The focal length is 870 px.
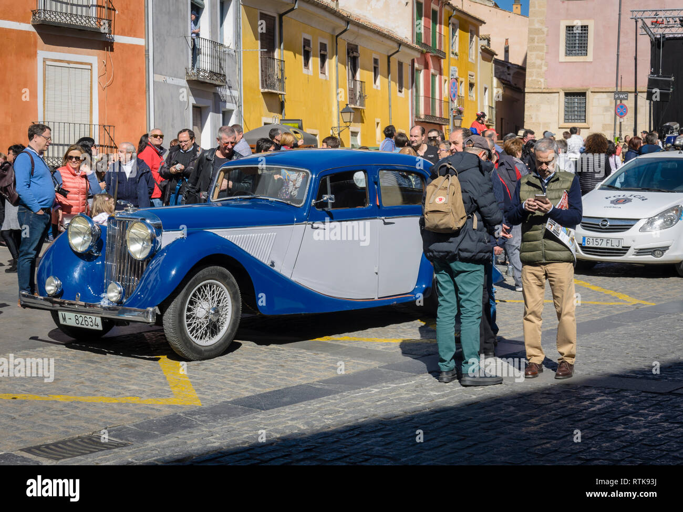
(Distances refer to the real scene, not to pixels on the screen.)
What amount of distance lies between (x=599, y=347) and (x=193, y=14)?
59.2 ft

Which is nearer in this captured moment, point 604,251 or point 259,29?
point 604,251

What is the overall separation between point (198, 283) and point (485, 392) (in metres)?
2.66

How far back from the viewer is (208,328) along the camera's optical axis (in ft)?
25.3

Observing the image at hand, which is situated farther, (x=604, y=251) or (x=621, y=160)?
(x=621, y=160)

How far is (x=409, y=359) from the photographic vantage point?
7.66 metres

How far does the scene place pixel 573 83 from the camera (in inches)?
1903

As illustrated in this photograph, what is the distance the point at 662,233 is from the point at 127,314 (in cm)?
843

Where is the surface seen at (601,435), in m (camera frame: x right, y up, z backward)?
(1.55, -1.07, -5.18)

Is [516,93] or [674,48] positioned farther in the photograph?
[516,93]

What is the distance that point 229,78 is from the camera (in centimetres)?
2489

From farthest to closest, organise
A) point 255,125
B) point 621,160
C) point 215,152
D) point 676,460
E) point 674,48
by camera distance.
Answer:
point 674,48, point 255,125, point 621,160, point 215,152, point 676,460

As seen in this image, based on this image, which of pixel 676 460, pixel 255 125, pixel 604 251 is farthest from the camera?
pixel 255 125

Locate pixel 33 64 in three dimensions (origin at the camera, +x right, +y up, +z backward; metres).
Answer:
(-6.73, 4.20, -19.00)

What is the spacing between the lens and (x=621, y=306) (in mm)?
10453

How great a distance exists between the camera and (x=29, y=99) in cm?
1905

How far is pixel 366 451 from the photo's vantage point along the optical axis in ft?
16.3

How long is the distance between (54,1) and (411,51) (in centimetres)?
2462

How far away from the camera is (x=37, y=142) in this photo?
32.9ft

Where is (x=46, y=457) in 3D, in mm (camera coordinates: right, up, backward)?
(-1687, -1151, -4965)

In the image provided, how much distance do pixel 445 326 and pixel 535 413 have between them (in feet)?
3.75

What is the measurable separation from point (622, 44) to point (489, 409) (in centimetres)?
4520

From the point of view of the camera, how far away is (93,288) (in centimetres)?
785
